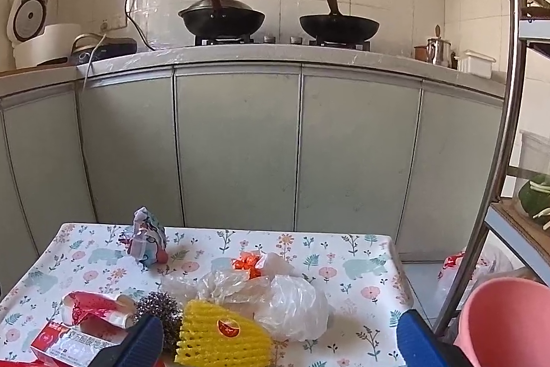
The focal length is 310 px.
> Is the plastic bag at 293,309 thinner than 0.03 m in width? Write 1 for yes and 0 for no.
0
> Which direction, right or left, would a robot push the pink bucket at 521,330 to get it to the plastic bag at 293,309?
left
